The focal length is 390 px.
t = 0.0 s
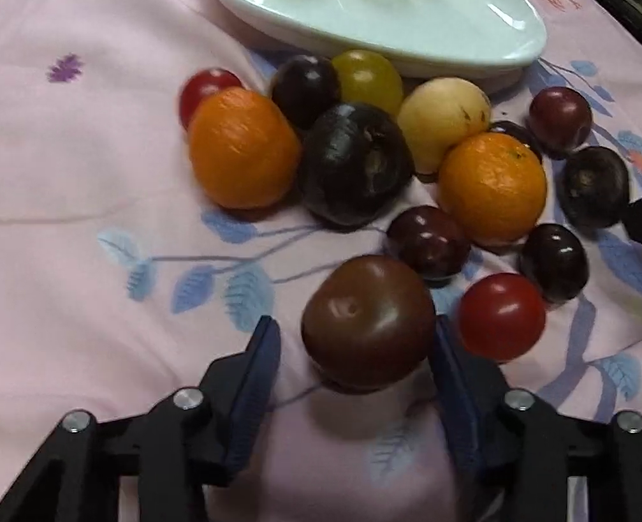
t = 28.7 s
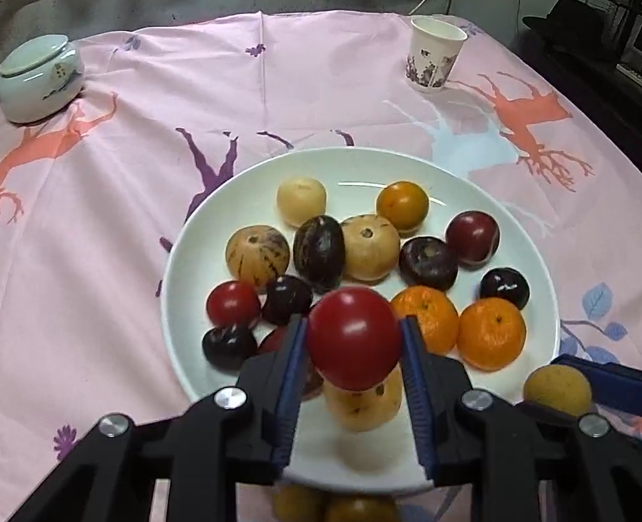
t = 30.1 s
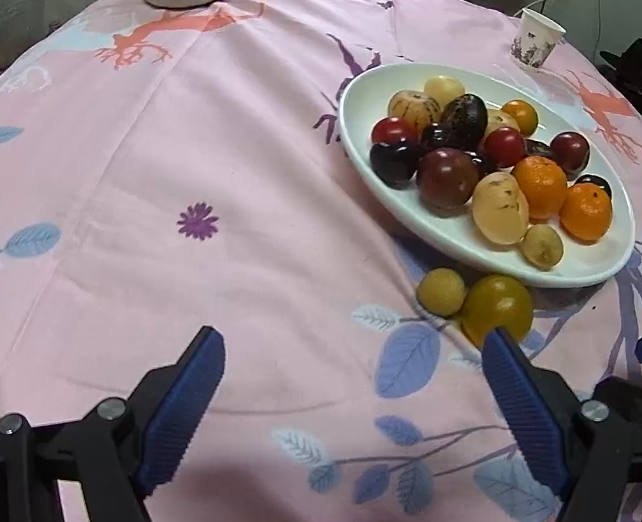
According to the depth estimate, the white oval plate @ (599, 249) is 0.241 meters from the camera.
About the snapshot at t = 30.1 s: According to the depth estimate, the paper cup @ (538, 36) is 0.420 meters from the camera.
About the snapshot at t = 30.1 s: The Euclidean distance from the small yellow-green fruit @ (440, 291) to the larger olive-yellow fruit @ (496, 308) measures 0.031 meters.
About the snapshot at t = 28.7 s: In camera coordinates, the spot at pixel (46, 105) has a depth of 0.379 meters.
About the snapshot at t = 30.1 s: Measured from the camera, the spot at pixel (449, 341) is 0.198 meters away.
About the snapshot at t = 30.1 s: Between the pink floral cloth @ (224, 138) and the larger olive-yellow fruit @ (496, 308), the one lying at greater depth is the pink floral cloth.
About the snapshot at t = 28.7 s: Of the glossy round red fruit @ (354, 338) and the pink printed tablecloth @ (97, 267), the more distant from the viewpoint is the pink printed tablecloth.
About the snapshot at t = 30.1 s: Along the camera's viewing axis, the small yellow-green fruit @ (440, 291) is 0.195 meters out.
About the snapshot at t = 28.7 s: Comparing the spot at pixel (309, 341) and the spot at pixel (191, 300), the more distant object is the spot at pixel (191, 300).
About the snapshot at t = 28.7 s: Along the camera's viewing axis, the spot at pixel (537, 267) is 0.250 meters out.
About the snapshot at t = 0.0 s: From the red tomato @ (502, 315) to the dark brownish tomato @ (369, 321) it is 0.049 meters.
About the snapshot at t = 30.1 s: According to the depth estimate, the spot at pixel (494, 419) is 0.172 meters from the camera.
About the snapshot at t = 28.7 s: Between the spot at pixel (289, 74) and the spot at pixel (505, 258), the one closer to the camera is the spot at pixel (505, 258).
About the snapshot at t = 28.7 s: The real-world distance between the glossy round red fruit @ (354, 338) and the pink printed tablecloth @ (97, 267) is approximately 0.241 meters.
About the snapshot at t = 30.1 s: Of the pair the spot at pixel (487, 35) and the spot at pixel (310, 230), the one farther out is the spot at pixel (487, 35).
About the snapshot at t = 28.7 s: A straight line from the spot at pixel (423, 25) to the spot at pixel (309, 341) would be 0.458 meters long.
